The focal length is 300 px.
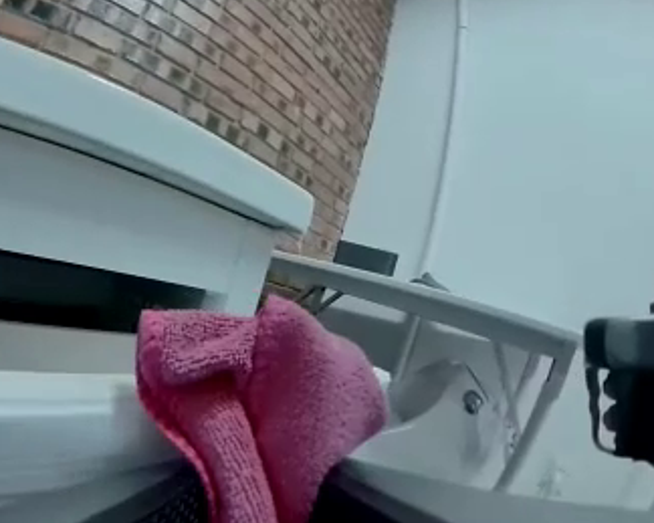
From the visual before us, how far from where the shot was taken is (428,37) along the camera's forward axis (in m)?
1.357

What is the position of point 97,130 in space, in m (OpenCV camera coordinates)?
(-0.155, -0.100, 0.170)

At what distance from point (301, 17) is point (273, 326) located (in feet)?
4.122

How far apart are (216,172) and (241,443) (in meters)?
0.240

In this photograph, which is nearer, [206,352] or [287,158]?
[206,352]

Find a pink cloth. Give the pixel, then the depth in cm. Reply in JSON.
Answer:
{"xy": [265, 425], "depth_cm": 8.3}

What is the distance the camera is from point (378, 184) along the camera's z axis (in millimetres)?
1344

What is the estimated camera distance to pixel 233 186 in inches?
10.94

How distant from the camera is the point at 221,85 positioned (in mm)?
769

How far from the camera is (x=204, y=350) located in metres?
0.081

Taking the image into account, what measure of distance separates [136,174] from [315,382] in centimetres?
24.1

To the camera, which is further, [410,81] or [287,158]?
[410,81]

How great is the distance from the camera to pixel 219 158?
25.9 centimetres

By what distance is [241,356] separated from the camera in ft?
0.280

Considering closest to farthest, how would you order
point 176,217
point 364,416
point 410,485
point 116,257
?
point 410,485 < point 364,416 < point 116,257 < point 176,217

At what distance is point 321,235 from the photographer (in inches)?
49.60

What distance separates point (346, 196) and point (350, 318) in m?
0.519

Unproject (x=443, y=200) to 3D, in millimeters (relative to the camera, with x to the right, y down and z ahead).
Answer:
(438, -228, 1174)
